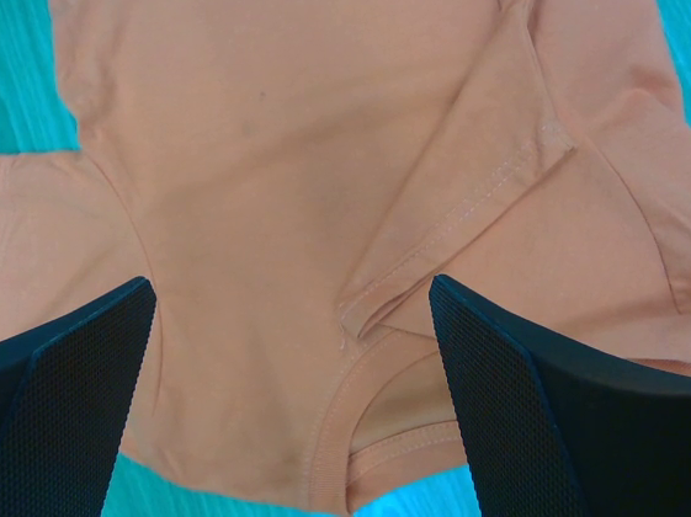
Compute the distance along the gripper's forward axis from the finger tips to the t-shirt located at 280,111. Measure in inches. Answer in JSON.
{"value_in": 6.0}

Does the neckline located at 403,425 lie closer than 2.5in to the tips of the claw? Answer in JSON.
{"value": false}

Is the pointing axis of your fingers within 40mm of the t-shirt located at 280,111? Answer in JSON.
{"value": false}

